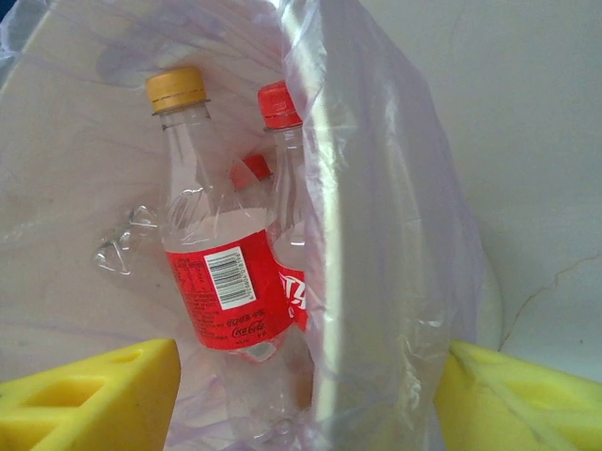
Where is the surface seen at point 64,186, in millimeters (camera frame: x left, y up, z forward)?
(156, 26, 244)

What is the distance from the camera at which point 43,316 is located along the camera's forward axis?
0.243 meters

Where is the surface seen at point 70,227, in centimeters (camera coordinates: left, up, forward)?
(16.0, -0.2, 25.5)

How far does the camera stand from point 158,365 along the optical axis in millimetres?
82

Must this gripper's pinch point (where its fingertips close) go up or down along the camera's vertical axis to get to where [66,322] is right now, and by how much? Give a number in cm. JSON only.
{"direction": "down", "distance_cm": 3.3}

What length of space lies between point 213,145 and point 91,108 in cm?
8.5

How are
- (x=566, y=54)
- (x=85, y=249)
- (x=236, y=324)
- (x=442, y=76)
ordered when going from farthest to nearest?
(x=442, y=76)
(x=566, y=54)
(x=85, y=249)
(x=236, y=324)

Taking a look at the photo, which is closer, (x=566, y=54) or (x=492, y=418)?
(x=492, y=418)

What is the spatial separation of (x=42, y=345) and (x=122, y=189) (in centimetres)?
11.5

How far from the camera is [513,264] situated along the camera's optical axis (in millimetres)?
300

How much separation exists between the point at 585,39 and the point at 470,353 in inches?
13.56

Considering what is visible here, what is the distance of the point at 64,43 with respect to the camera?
18.7 centimetres

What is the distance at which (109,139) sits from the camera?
24.1 centimetres

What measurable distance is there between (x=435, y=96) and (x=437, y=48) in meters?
0.053

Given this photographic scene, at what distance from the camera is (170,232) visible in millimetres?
189

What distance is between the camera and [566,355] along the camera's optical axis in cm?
26.8

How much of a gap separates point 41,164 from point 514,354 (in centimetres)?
36.3

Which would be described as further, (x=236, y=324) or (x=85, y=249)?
(x=85, y=249)

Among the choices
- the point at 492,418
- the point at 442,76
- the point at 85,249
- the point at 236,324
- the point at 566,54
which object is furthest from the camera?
the point at 442,76

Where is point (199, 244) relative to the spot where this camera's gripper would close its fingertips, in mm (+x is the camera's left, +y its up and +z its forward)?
(51, 24, 91)

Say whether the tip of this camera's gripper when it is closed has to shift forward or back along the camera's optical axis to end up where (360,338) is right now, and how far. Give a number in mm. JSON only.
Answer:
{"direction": "back", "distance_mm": 21}

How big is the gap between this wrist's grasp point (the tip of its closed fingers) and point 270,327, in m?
0.096

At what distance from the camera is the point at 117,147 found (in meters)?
0.247

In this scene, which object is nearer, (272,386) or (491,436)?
(491,436)

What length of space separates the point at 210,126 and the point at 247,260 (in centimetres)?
7.9

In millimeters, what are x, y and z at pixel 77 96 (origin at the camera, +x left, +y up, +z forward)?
(129, 75, 212)

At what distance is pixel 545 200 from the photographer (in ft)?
0.970
